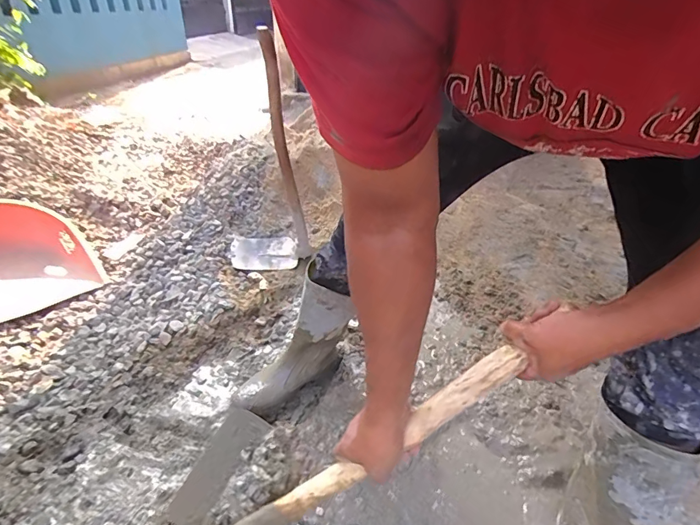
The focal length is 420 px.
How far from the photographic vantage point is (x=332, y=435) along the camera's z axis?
2.873 feet

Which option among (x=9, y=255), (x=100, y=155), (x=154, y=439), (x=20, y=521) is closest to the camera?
(x=20, y=521)

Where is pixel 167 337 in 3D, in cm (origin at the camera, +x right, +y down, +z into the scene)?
(-48.1, 20.0, 115.1)

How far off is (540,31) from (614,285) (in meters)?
1.299

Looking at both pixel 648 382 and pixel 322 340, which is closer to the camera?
pixel 648 382

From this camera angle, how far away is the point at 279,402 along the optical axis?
96.8 cm

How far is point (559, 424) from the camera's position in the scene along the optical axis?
2.804 feet

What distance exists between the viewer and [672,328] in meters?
0.361

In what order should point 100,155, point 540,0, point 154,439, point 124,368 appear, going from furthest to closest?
point 100,155, point 124,368, point 154,439, point 540,0

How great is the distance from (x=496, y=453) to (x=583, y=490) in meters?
0.189

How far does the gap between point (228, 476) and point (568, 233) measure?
140.3cm

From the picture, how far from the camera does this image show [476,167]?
0.579m

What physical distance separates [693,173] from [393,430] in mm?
469

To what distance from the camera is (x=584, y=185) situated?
72.84 inches

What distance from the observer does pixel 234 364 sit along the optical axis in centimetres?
110.0

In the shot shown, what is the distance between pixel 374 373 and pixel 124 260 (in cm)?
124.6

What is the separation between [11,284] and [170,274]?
16.96 inches

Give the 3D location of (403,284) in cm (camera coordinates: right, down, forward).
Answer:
(5.4, 2.2, 40.8)

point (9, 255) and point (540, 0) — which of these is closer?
point (540, 0)

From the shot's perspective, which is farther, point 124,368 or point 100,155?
point 100,155

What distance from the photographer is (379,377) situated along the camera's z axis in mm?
459

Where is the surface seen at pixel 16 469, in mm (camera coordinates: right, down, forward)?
(-640, 399, 856)

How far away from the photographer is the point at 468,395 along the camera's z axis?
1.607ft
